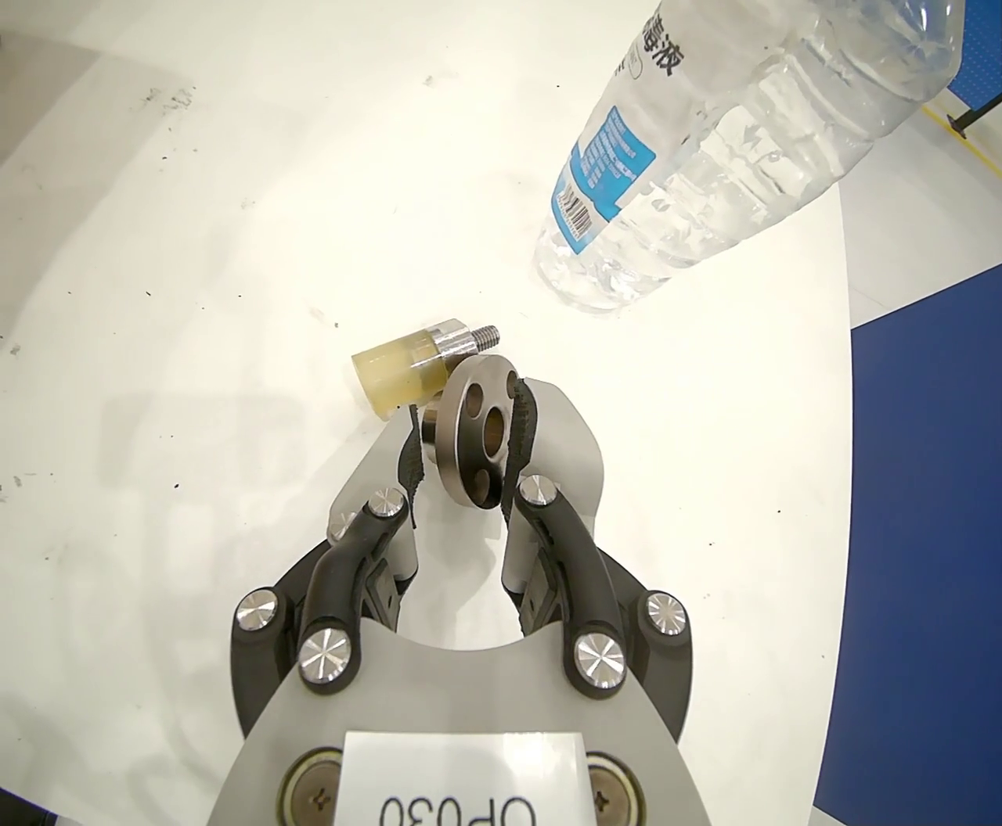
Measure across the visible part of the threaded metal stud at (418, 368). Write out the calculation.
Real span ≈ 6.0 cm
Endpoints: (363, 389), (499, 338)
Apparent span = sqrt((499 - 363)^2 + (389 - 338)^2) = 145 px
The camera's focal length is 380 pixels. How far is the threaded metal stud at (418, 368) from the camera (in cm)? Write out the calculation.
Depth = focal length * real span / apparent span = 380 * 6.0 / 145 = 15.7 cm
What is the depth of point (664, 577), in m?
0.170
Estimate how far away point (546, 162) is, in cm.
21.6
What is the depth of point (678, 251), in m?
0.137
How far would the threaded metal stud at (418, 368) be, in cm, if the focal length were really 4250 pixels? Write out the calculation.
Depth = focal length * real span / apparent span = 4250 * 6.0 / 145 = 175.9 cm
